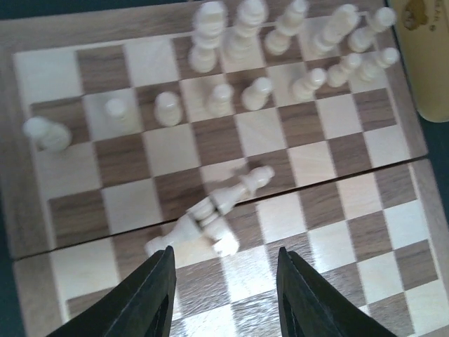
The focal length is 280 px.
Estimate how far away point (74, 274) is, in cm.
15.8
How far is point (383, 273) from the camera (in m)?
0.193
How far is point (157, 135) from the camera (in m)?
0.175
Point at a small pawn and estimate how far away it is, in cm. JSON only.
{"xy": [339, 73], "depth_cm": 18.9}
